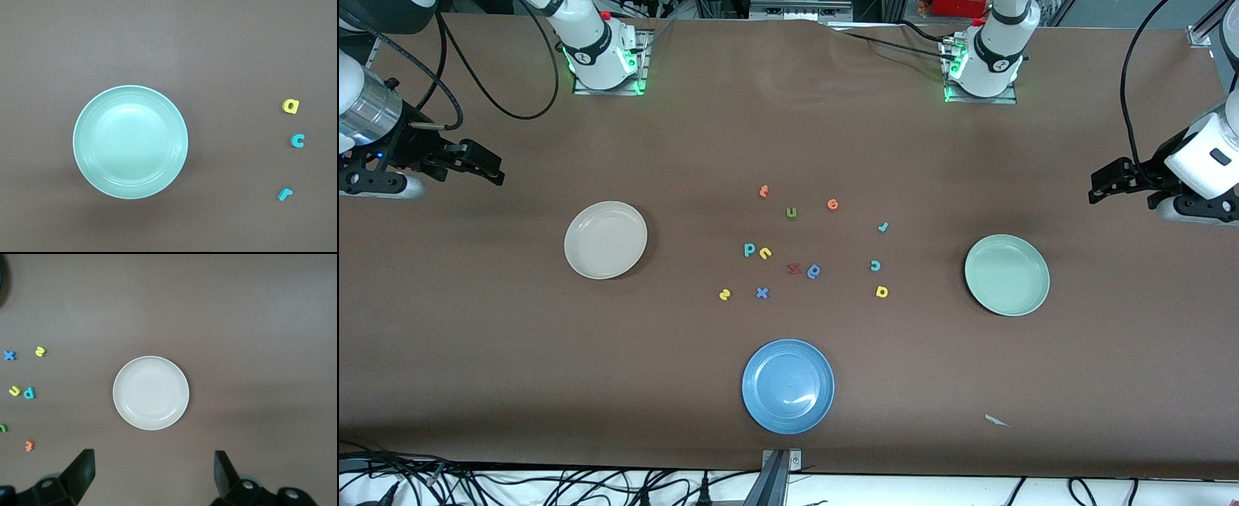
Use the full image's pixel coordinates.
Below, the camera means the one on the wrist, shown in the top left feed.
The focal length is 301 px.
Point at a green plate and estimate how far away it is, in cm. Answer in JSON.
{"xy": [129, 143], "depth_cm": 53.2}
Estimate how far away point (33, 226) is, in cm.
55.7
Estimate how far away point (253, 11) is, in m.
0.51
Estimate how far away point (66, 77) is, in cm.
51.9
